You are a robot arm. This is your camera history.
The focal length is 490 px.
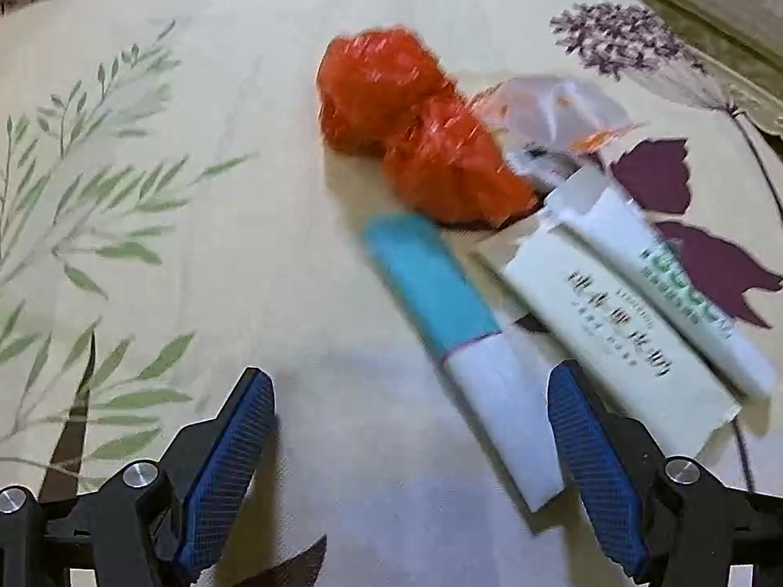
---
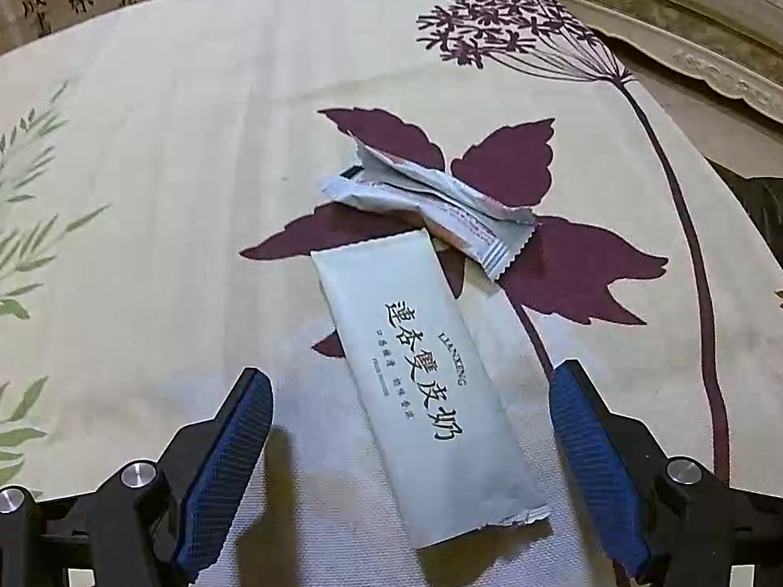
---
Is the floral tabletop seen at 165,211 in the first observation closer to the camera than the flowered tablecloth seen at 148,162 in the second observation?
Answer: Yes.
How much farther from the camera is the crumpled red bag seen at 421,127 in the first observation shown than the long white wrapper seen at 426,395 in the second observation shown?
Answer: 2.8 cm.
